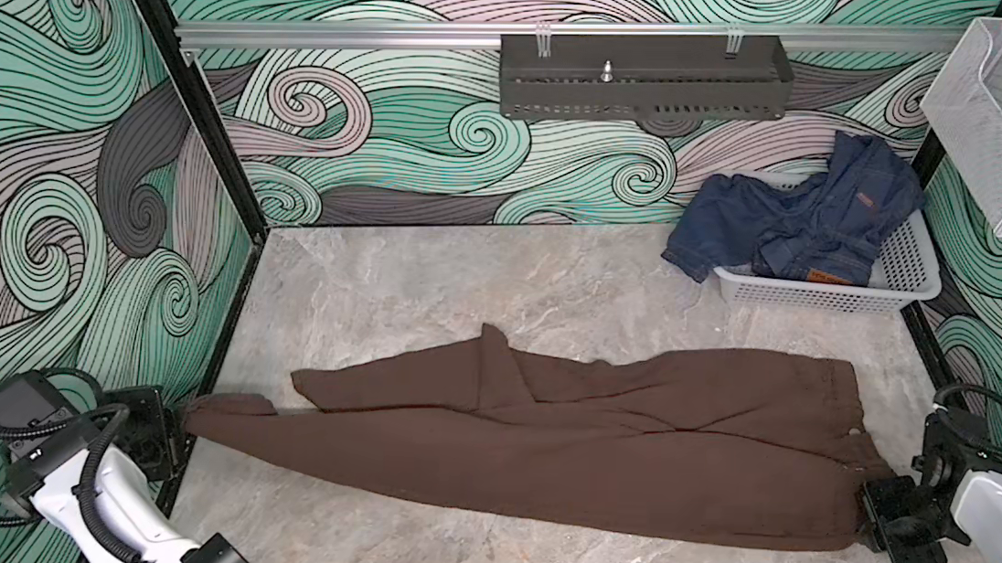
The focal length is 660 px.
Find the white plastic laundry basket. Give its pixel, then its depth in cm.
(908, 269), 110.5 cm
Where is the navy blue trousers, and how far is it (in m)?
(826, 227), 1.161 m
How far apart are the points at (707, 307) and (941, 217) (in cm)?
43.4
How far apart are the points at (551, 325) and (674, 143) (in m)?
0.390
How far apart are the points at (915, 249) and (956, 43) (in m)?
0.329
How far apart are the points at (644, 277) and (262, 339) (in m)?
0.654
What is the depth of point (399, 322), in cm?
111.2
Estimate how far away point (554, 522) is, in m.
0.884
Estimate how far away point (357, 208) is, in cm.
126.3
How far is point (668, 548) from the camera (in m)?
0.867
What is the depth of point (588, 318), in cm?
111.9
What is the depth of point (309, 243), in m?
1.230
